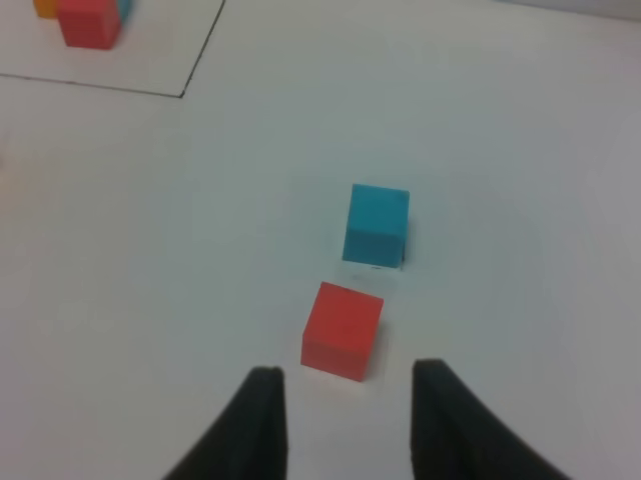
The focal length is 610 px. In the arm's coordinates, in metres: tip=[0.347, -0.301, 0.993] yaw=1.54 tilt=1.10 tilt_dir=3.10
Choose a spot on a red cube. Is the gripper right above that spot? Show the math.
Red cube: pixel (343, 330)
Spot straight below the gripper: below the picture
Gap right in the picture ≈ 0.023 m
Gap up in the picture ≈ 0.139 m
Picture right, in the arm's axes = (cos(yaw), sin(yaw)) = (cos(1.54), sin(1.54)) = (0.031, 1.000)
Picture up, in the arm's axes = (-sin(yaw), cos(yaw)) = (-1.000, 0.031)
Move = gap right × picture right + gap up × picture up = 0.023 × (0.031, 1.000) + 0.139 × (-1.000, 0.031) = (-0.138, 0.027) m
New position = tip + move = (0.347, -0.301) + (-0.138, 0.027) = (0.209, -0.274) m
Distance to move = √((-0.138)² + 0.027²) = 0.141 m
Lined up (within 0.02 m)? 0.141 ≥ 0.02, so no
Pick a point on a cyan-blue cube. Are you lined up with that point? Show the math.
Cyan-blue cube: pixel (377, 224)
Spot straight below the gripper: below the picture
Gap right in the picture ≈ 0.048 m
Gap up in the picture ≈ 0.218 m
Picture right, in the arm's axes = (cos(yaw), sin(yaw)) = (cos(1.54), sin(1.54)) = (0.031, 1.000)
Picture up, in the arm's axes = (-sin(yaw), cos(yaw)) = (-1.000, 0.031)
Move = gap right × picture right + gap up × picture up = 0.048 × (0.031, 1.000) + 0.218 × (-1.000, 0.031) = (-0.217, 0.055) m
New position = tip + move = (0.347, -0.301) + (-0.217, 0.055) = (0.130, -0.246) m
Distance to move = √((-0.217)² + 0.055²) = 0.224 m
Lined up (within 0.02 m)? 0.224 ≥ 0.02, so no
